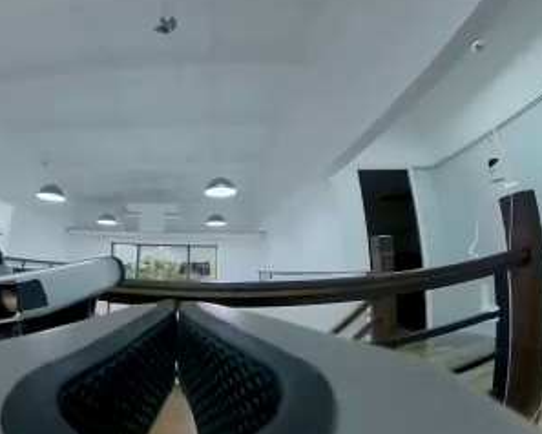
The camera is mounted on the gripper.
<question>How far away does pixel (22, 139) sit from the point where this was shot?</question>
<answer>157.1 in.</answer>
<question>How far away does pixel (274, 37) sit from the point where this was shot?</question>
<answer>131.5 in.</answer>
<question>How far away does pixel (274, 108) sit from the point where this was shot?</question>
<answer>192.6 in.</answer>
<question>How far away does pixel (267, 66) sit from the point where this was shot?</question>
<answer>152.1 in.</answer>
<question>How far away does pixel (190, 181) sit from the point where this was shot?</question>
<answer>274.5 in.</answer>
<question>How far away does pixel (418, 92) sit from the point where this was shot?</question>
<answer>88.7 in.</answer>
